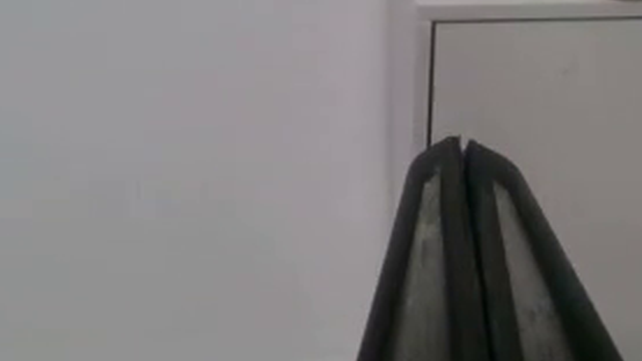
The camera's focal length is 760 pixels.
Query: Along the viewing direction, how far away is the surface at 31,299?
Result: Maybe 83.7 cm.
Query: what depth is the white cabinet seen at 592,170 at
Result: Depth: 43.4 cm.
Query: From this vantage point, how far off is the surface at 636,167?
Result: About 43.4 cm from the camera.
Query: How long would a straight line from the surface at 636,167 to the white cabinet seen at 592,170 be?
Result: roughly 2.8 cm
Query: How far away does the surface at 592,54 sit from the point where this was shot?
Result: The camera is 38.8 cm from the surface at 592,54.
